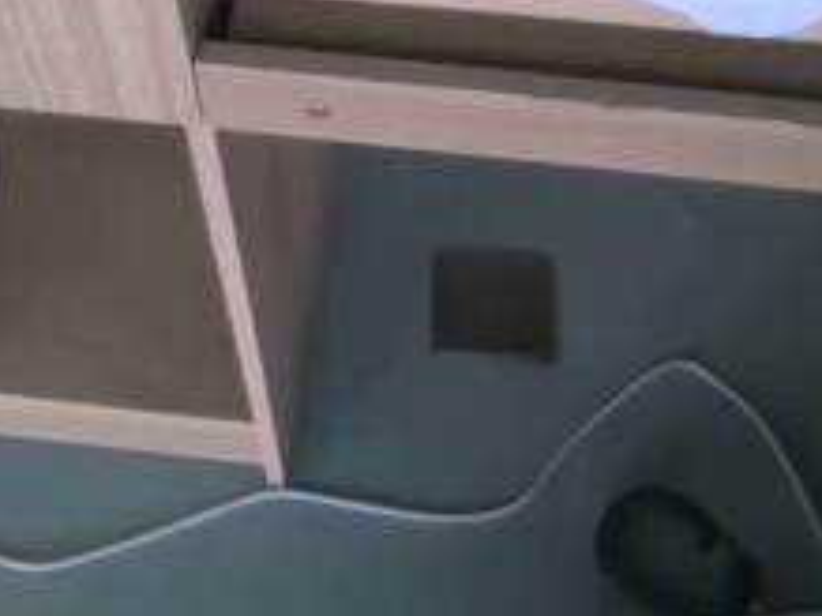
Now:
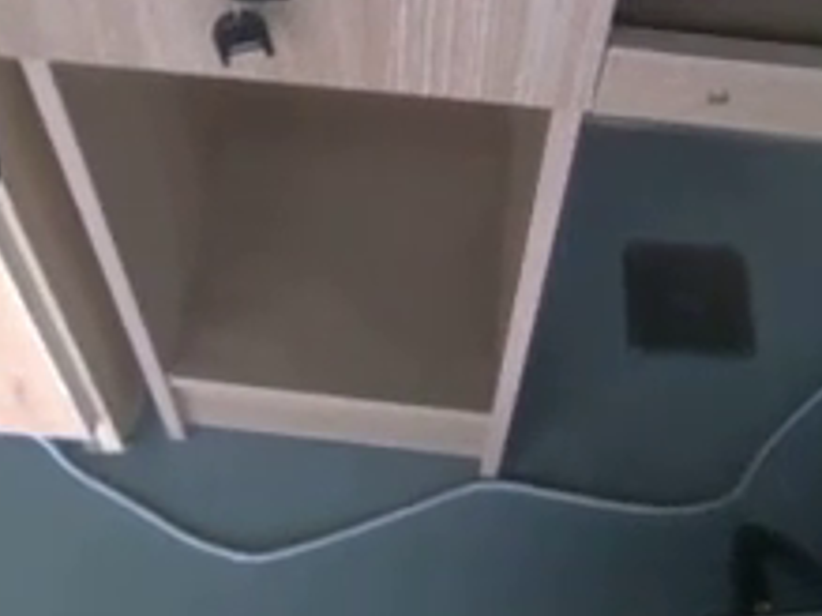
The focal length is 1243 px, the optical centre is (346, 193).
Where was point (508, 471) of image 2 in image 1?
[295, 480]
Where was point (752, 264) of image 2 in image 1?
[559, 271]
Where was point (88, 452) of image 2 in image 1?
out of view
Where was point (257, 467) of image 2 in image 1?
[44, 476]
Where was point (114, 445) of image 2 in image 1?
out of view
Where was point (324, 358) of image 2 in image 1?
[90, 367]
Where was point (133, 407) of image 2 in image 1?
out of view
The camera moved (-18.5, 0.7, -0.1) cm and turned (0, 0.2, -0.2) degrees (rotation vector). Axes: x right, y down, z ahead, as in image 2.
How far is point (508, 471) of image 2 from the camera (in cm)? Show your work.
Same point in image 1: (295, 480)
Lens distortion: small
With the camera's turn undone = (295, 480) rotated by (0, -0.2, 0.2) degrees = (290, 480)
Parallax in x = 290 - 508 = -218 px
Pixels from centre = 290 - 346 = -56 px
Depth = (focal length × move right - pixels from centre × move ahead) / parallax = (1243 × (-18.5) - (-56) × (-0.1)) / (-218) = (-22995.5 - 5.6) / (-218) = -23001.1 / (-218) = 105.5 cm
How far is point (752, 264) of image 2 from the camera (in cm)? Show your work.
Same point in image 1: (559, 271)
Lens distortion: small
With the camera's turn undone = (559, 271) rotated by (0, -0.2, 0.2) degrees = (554, 272)
Parallax in x = 554 - 752 = -198 px
Pixels from centre = 554 - 346 = 208 px
Depth = (focal length × move right - pixels from centre × move ahead) / parallax = (1243 × (-18.5) - 208 × (-0.1)) / (-198) = (-22995.5 - (-20.8)) / (-198) = -22974.7 / (-198) = 116.0 cm
